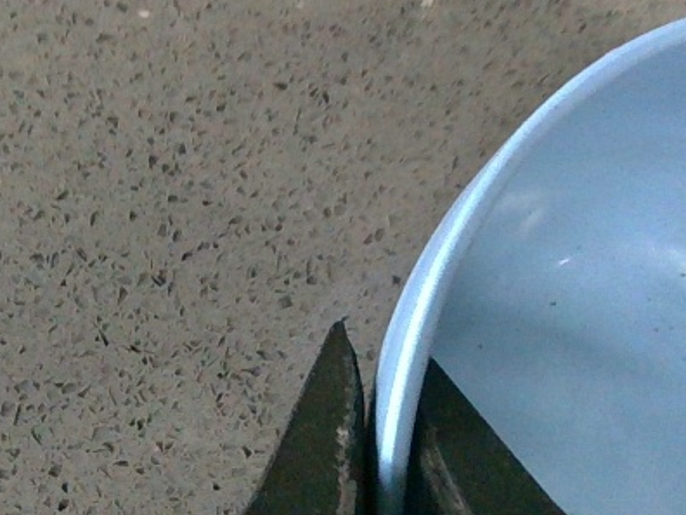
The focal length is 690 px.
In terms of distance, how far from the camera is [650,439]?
0.137m

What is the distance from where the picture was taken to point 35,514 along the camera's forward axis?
140 millimetres

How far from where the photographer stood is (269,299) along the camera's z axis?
158 millimetres

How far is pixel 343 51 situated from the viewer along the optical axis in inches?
6.90

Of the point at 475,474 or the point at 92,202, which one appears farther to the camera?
the point at 92,202

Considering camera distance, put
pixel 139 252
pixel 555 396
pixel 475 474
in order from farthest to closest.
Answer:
pixel 139 252
pixel 555 396
pixel 475 474

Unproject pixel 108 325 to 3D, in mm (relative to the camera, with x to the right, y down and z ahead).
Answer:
(-52, 15, 150)

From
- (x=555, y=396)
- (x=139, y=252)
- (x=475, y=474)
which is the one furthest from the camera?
(x=139, y=252)

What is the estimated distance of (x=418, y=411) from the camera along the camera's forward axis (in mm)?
81

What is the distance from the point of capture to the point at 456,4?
185 millimetres

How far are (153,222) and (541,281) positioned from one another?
0.280ft

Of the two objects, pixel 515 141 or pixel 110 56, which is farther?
pixel 110 56

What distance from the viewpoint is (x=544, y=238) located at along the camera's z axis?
0.417 feet

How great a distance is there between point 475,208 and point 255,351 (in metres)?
0.086

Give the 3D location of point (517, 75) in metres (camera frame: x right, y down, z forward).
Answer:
(0.046, -0.048, 0.184)

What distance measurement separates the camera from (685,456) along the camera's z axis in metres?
0.138

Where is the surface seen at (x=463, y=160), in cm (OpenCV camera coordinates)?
(3.0, -2.5, 17.5)

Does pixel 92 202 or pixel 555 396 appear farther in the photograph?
pixel 92 202

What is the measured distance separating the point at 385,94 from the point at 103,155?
7.1 centimetres

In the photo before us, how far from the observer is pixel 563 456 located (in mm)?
132

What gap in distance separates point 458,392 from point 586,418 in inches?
2.32

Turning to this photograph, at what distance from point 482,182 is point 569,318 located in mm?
60

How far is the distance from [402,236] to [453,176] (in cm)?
2.1
